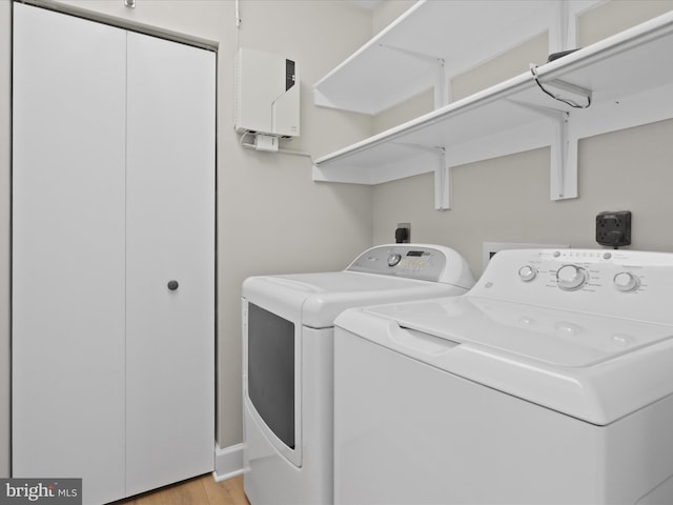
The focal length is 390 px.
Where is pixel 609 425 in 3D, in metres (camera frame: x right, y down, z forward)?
(0.32, 0.20, 0.46)

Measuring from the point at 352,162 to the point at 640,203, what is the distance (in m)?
1.27

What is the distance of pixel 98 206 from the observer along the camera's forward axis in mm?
1532

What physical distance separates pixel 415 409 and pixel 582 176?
96 cm

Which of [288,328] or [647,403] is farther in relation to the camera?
[288,328]

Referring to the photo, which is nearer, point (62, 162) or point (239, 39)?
point (62, 162)

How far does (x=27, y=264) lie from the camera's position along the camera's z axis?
1.43 m

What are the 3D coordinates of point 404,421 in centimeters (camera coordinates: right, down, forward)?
(13, 32, 72)

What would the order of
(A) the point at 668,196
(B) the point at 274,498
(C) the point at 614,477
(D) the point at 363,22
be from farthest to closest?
1. (D) the point at 363,22
2. (B) the point at 274,498
3. (A) the point at 668,196
4. (C) the point at 614,477

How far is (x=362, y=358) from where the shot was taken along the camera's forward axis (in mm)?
853

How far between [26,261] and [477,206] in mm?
1739

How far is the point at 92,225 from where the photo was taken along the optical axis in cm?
152

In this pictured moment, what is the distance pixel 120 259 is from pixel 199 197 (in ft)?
1.36

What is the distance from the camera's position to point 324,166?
6.66 ft

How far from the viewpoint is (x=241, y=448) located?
180 cm

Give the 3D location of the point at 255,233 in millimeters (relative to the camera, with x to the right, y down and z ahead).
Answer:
(-391, -93, 1855)

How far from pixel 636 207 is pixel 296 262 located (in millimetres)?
1382

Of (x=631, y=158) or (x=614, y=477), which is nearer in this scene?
(x=614, y=477)

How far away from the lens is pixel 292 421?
1.14 meters

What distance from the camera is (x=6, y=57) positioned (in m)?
1.38

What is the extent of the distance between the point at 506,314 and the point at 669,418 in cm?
36

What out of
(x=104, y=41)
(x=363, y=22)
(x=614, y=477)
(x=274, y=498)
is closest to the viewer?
(x=614, y=477)

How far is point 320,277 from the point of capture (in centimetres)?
154
